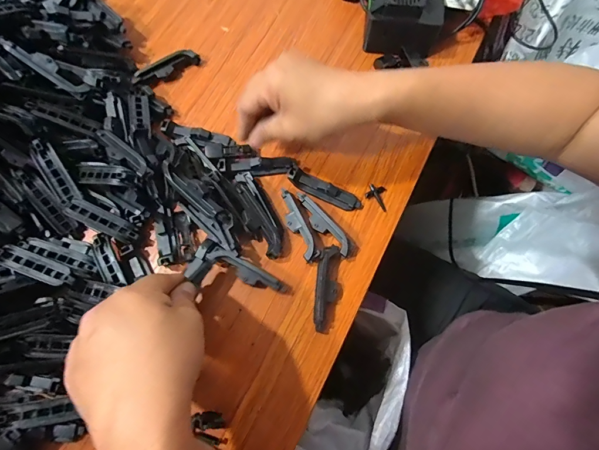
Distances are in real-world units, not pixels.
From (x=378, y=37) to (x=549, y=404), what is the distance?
358 millimetres

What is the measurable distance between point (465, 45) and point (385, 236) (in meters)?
0.26

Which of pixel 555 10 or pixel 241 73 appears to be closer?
pixel 241 73

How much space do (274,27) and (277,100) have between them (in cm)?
19.9

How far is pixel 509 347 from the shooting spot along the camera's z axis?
0.23 metres

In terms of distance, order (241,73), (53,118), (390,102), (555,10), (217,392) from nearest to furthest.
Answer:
(390,102), (217,392), (53,118), (241,73), (555,10)

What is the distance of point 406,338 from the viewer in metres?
0.42

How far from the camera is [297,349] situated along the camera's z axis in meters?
0.29

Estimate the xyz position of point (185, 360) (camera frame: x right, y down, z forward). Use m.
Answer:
(-0.064, 0.076, 0.191)

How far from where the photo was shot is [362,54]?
1.284 feet

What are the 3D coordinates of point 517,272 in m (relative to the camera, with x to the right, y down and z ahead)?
(0.372, 0.082, 0.578)

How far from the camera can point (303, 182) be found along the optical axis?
0.33 meters

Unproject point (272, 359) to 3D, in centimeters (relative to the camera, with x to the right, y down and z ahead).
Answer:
(-2.3, 11.7, 29.5)

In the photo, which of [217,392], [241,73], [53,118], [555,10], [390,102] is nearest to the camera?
[390,102]

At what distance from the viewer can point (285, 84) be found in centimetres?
24.8

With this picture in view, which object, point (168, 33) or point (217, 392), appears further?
point (168, 33)

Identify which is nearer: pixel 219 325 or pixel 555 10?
pixel 219 325

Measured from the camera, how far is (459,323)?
0.41 meters

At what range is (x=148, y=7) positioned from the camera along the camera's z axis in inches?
16.31

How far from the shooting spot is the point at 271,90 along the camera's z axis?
253 mm

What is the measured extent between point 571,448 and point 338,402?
0.33m

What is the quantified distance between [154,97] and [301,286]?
0.25m

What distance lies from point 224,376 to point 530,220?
568mm
